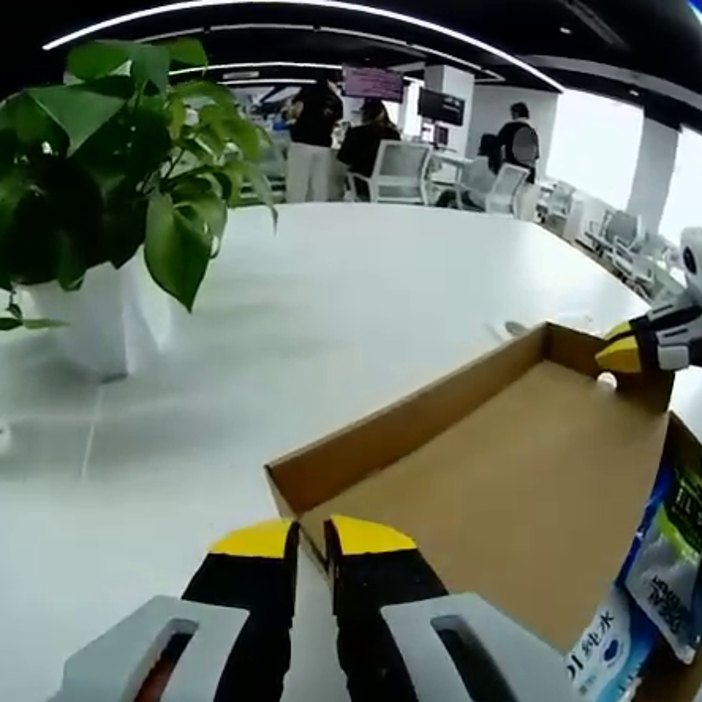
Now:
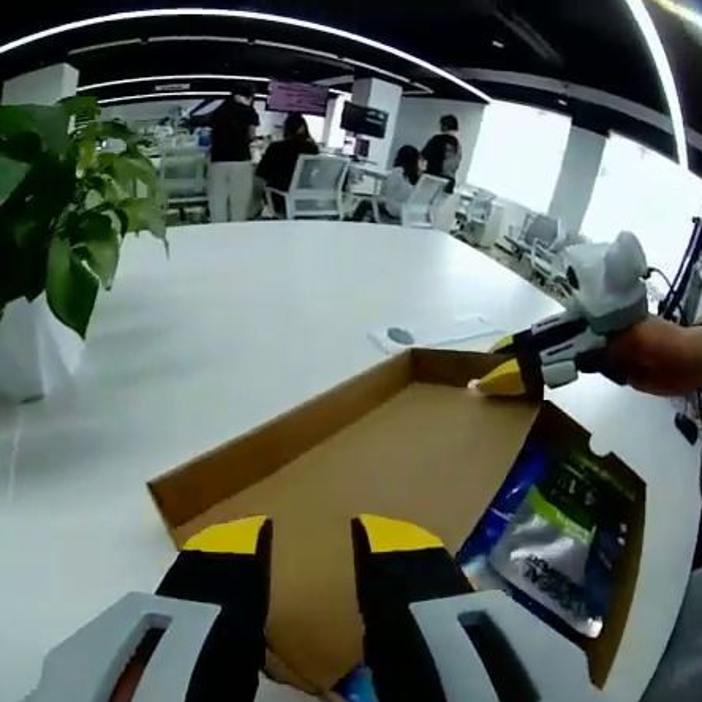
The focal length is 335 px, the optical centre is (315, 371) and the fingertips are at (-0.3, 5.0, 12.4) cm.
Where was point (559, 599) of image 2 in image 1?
[670, 623]
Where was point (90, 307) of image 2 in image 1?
[200, 272]
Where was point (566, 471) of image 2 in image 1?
[683, 489]
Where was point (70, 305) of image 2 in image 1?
[173, 270]
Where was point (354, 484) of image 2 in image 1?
[486, 475]
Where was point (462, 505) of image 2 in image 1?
[606, 513]
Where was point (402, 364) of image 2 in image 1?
[533, 341]
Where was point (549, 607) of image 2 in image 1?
[662, 632]
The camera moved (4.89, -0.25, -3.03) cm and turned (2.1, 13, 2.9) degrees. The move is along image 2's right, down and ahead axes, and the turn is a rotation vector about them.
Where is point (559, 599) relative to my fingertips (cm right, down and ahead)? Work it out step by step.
In image 1: (670, 623)
Lens distortion: too large to triangulate
Depth: about 13.8 cm
Right of the camera: about 16.3 cm
Down from the camera: about 15.2 cm
From the fingertips = (right, down, depth) - fingertips = (16.3, 15.2, 13.8) - (-0.3, 5.0, 12.4) = (16.6, 10.2, 1.4) cm
Between the fingers? no
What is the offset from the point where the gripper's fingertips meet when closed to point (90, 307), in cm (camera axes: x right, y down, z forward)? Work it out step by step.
In image 1: (200, 272)
Lens distortion: too large to triangulate
Depth: about 19.6 cm
Right of the camera: about -16.0 cm
Down from the camera: about -4.6 cm
From the fingertips = (right, down, depth) - fingertips = (-16.0, -4.6, 19.6) - (-0.3, 5.0, 12.4) = (-15.7, -9.6, 7.2) cm
Between the fingers? no
